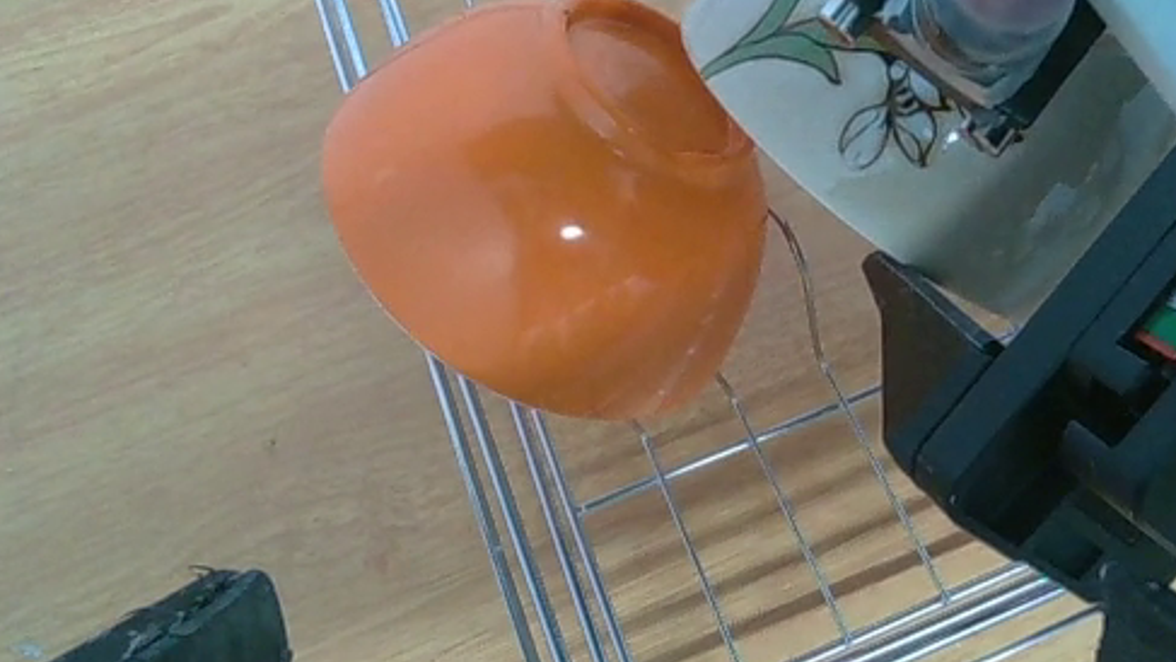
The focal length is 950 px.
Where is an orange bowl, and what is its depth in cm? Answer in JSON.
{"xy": [544, 187], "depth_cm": 19.9}
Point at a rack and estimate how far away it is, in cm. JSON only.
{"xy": [732, 590], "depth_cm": 28.6}
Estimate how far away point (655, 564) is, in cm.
29.0
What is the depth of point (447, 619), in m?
0.285
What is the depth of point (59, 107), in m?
0.385
